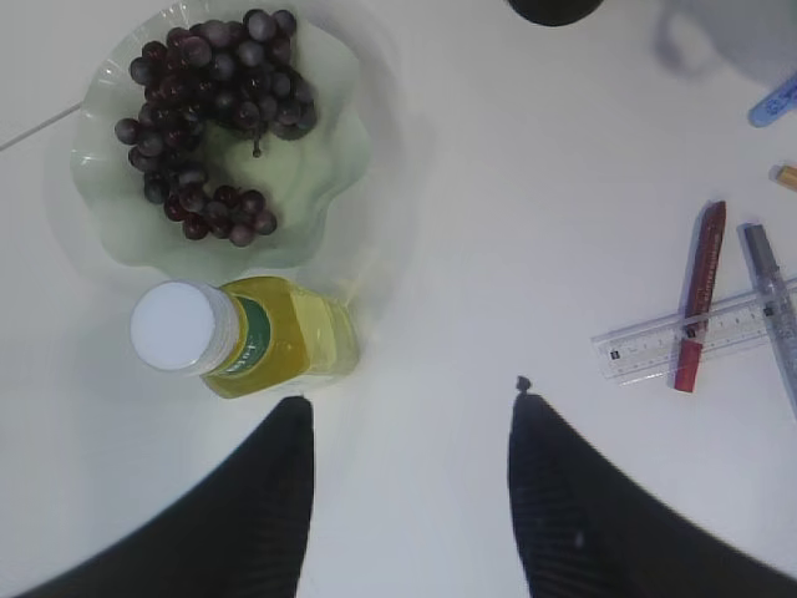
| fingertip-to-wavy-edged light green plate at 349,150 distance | 0.342 m. |
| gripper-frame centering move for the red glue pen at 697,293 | 0.195 m right, 0.084 m down. |
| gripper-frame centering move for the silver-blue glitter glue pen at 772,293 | 0.241 m right, 0.082 m down. |
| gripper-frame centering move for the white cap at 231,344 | 0.078 m left, 0.051 m down. |
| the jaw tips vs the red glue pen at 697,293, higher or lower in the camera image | Lower. |
